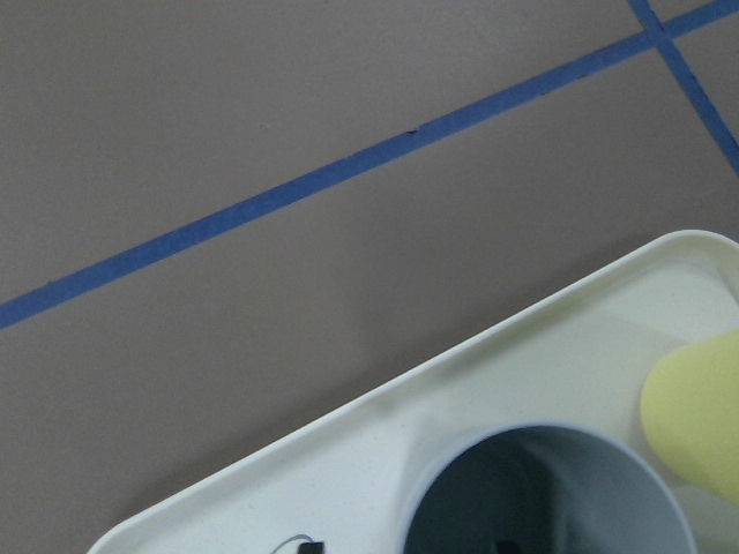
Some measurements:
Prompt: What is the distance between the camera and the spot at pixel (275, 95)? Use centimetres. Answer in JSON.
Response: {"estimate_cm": 24.5}

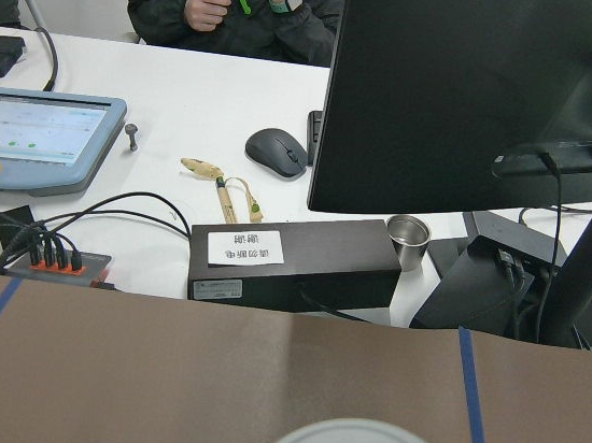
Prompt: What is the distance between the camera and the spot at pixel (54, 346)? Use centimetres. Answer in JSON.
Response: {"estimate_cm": 40.5}

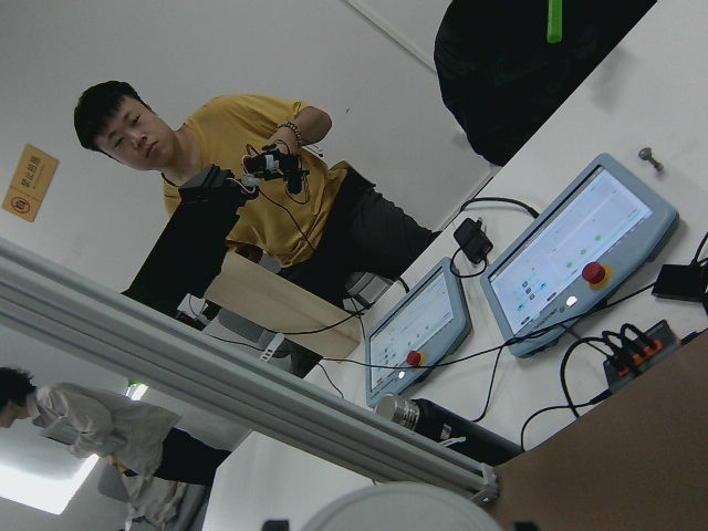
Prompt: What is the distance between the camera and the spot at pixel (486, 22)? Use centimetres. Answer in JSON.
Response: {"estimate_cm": 122.2}

